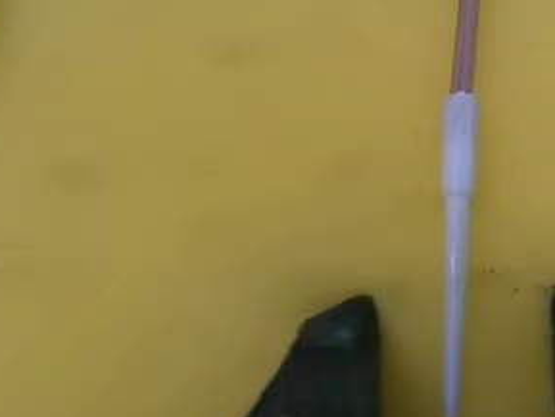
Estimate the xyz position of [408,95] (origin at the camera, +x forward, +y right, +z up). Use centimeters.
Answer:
(10.7, 1.9, 1.6)

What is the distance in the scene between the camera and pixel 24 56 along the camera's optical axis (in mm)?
116

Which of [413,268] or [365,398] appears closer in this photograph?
[365,398]

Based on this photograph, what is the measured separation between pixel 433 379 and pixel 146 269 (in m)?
0.04

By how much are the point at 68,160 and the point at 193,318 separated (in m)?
0.03

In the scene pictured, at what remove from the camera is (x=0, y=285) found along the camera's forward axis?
104 millimetres

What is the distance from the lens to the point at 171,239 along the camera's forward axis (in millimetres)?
104

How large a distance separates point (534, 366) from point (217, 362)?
0.04 meters

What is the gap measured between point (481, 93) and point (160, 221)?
0.05 metres

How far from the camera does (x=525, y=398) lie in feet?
0.30

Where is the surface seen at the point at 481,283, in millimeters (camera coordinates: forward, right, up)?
(96, 27, -10)

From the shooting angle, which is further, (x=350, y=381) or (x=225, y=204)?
(x=225, y=204)

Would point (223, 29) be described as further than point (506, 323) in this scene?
Yes

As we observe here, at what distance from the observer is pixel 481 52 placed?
10.8 centimetres

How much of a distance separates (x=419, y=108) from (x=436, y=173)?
0.40 inches

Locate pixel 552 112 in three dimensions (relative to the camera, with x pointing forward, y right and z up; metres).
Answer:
(0.104, 0.039, 0.014)

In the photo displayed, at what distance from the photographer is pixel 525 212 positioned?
0.325 ft

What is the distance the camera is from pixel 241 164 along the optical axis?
10.6 cm

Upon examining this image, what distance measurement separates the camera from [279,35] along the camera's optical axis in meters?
0.11

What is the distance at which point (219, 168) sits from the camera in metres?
0.11

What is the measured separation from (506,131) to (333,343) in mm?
42
